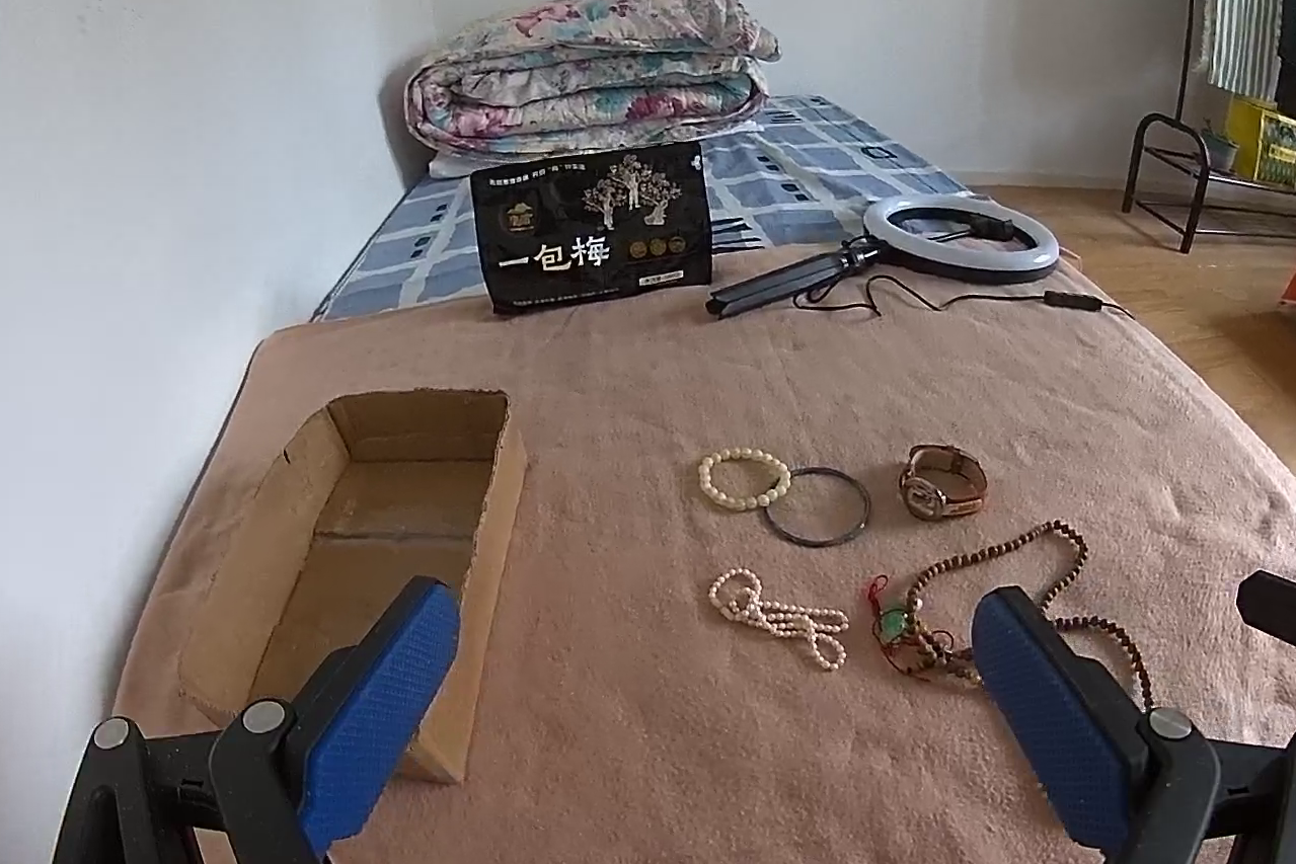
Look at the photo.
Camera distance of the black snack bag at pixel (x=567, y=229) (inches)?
It's 23.6 inches away.

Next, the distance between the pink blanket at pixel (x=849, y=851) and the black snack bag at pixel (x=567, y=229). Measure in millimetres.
Close to 570 millimetres.

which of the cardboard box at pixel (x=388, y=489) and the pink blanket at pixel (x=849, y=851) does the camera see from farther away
My answer is the cardboard box.

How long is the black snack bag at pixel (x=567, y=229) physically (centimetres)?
Looks like 23.7 centimetres.

